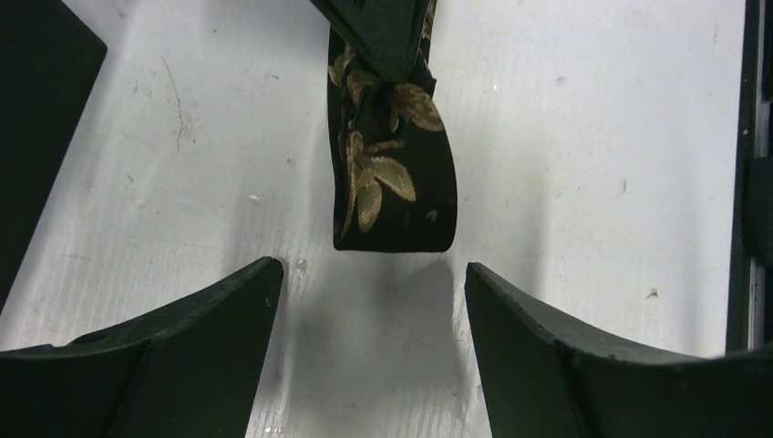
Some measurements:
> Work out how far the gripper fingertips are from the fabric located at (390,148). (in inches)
Looks like 1.9 in.
